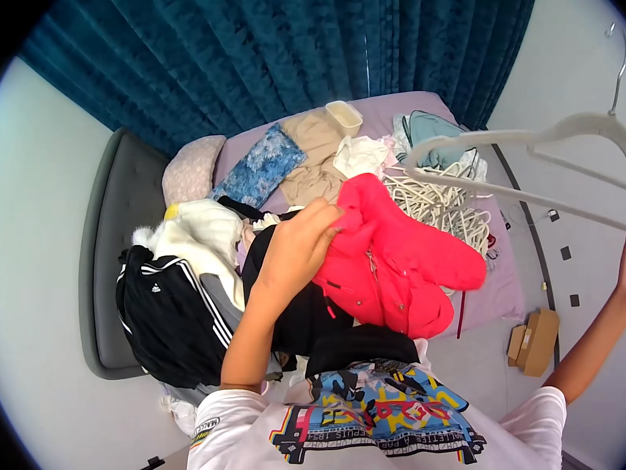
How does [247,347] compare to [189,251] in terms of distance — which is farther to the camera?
[189,251]

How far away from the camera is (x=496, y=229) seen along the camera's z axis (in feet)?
3.48

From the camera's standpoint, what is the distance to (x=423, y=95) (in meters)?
1.35

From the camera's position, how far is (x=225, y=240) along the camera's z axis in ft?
3.54

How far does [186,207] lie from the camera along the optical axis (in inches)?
47.12

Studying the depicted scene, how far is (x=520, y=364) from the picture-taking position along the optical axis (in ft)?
3.29

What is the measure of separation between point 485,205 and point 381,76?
104.1cm

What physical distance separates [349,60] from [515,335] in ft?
7.01

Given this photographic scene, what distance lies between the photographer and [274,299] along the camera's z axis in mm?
288

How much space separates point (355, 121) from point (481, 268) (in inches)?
41.55

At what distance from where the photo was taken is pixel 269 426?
0.22 meters

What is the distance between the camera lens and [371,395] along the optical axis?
0.27 meters

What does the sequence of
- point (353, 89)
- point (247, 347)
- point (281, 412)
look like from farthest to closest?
1. point (353, 89)
2. point (247, 347)
3. point (281, 412)

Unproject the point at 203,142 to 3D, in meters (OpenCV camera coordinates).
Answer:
(-0.793, -0.667, 1.514)

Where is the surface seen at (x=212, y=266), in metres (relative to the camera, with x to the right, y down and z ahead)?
(-0.402, 0.124, 0.900)

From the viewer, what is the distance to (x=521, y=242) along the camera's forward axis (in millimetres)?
1337

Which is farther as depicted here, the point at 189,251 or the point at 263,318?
the point at 189,251

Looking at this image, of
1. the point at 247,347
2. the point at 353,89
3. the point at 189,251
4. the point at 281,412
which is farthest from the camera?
the point at 353,89

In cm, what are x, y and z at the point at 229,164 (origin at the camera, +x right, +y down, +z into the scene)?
(-58.7, -49.4, 156.9)

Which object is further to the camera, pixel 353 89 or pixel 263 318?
pixel 353 89

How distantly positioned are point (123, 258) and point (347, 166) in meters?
1.24

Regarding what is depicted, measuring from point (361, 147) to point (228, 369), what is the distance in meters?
1.29

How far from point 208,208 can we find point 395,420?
3.929ft
